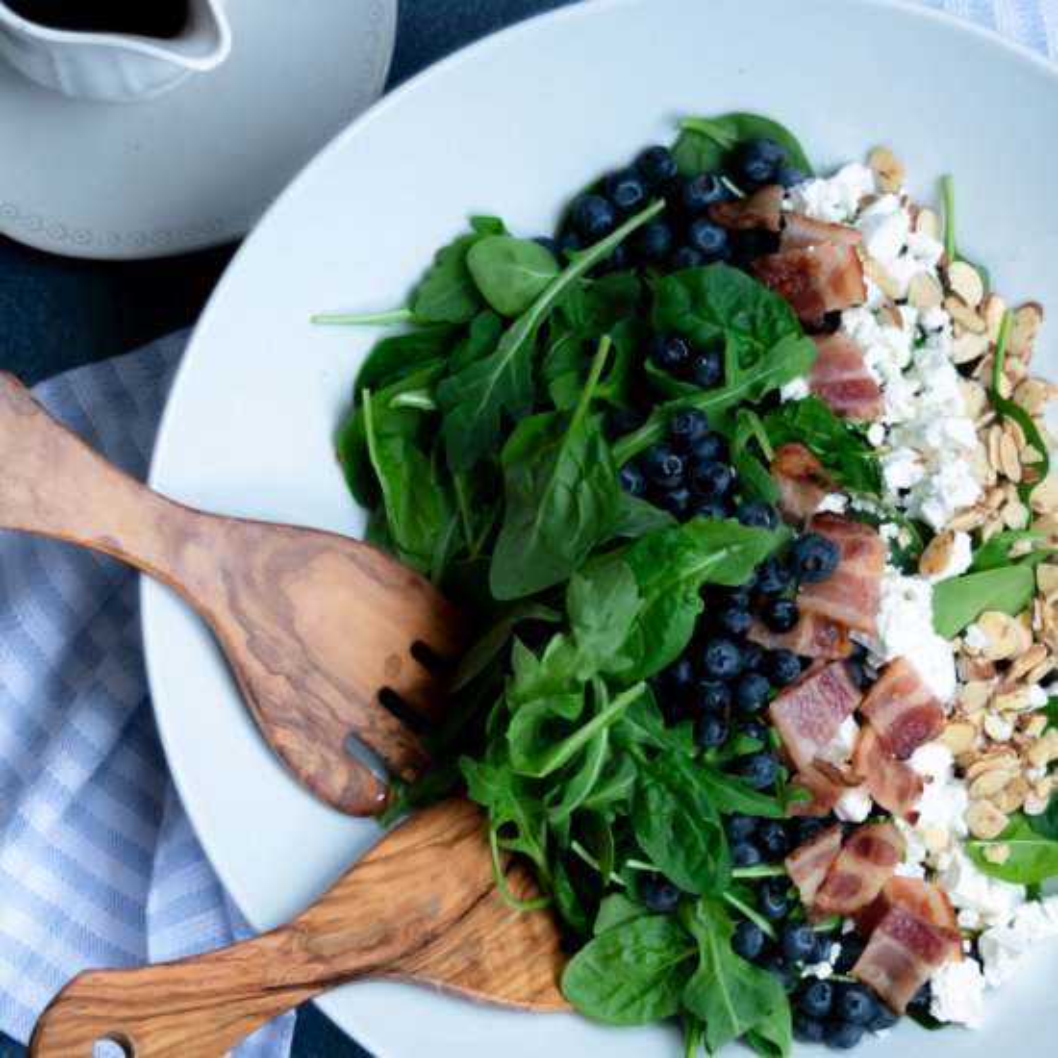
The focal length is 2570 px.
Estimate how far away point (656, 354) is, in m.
0.82
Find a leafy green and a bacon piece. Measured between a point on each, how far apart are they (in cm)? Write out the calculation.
Leafy green: pixel (726, 141), depth ≈ 85.4 cm
Bacon piece: pixel (849, 574), depth ≈ 82.0 cm
Difference across the image ≈ 14.8 cm
Depth difference = 85.4 - 82.0 = 3.4 cm
Distance = √(difference across the image² + depth difference²) = √(14.8² + 3.4²) = 15.2 cm
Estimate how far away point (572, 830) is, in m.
0.84
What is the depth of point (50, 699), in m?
0.94
